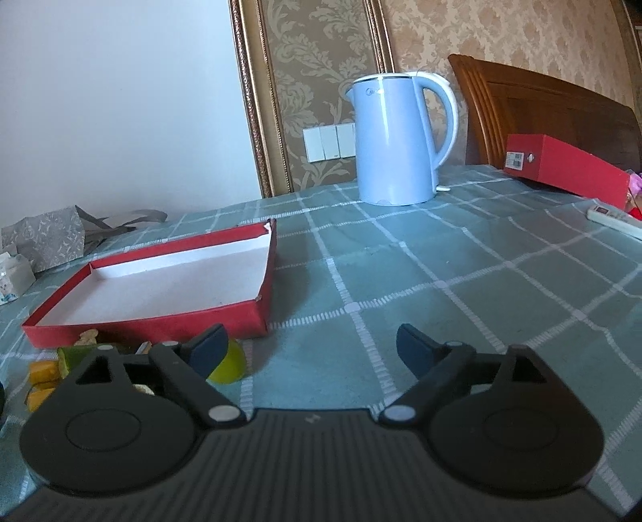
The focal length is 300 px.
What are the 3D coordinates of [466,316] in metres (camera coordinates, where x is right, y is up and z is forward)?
(0.123, -0.049, 0.214)

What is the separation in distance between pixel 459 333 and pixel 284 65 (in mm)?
720

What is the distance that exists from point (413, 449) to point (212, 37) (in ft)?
3.059

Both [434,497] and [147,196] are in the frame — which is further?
[147,196]

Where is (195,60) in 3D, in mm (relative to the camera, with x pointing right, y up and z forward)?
(-330, 548, 661)

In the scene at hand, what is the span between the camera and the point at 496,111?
0.709 meters

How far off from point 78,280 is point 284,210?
0.393 meters

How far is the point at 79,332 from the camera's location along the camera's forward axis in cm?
21.6

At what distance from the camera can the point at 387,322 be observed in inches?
8.93

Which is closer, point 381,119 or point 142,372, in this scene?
point 142,372

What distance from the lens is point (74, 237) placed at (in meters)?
0.501

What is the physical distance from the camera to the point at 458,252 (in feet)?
1.011

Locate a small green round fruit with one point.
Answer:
(229,361)

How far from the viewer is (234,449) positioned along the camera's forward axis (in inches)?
1.78

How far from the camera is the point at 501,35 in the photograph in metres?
0.708

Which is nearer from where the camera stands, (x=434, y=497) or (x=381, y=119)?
(x=434, y=497)

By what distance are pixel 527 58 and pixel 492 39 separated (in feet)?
0.655

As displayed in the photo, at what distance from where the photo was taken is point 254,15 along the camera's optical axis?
1.861 ft
